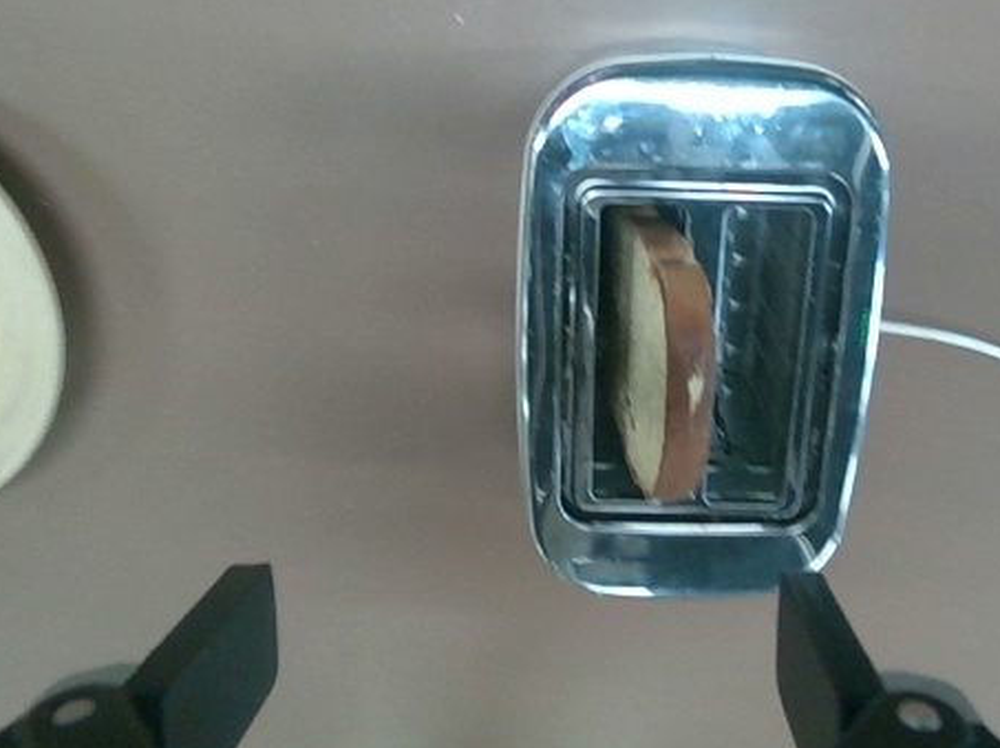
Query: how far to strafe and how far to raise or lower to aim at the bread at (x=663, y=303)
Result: right by 3.8 centimetres / up by 3.3 centimetres
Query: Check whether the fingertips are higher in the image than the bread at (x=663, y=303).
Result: no
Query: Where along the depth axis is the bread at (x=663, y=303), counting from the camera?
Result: about 31.6 centimetres
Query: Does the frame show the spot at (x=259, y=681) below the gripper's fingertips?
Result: yes
